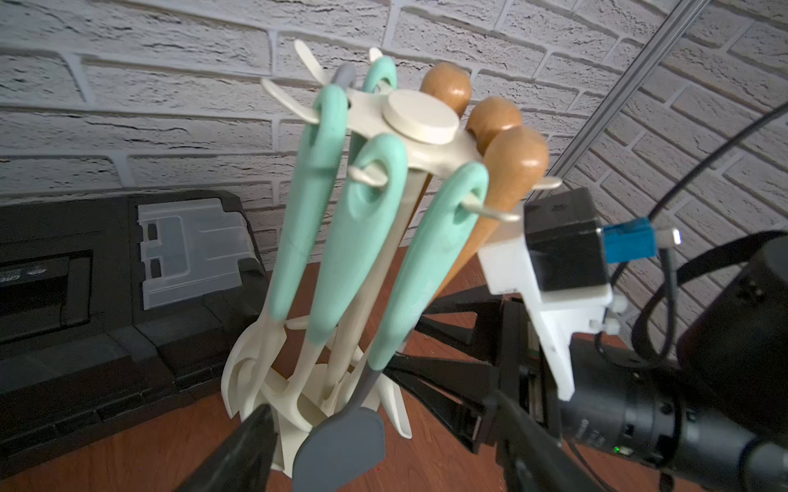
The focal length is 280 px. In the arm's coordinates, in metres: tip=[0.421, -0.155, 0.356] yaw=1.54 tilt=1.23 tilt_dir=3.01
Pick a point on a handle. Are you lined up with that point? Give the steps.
Handle: at (420, 285)
Spot straight below the gripper: (333, 475)
Gap right in the picture ≈ 0.006 m
Gap up in the picture ≈ 0.033 m
Picture right, in the arm's axes = (cos(yaw), sin(yaw)) = (cos(1.54), sin(1.54)) = (0.031, 1.000)
Picture up, in the arm's axes = (-sin(yaw), cos(yaw)) = (-1.000, 0.031)
Move = gap right * picture right + gap up * picture up = 0.006 * (0.031, 1.000) + 0.033 * (-1.000, 0.031) = (-0.033, 0.007) m
Target = tip + move = (0.421, -0.155) + (-0.033, 0.007) = (0.388, -0.148) m
Distance to move = sqrt((-0.033)^2 + 0.007^2) = 0.034 m
Lined up (within 0.02 m)? 0.034 >= 0.02, so no
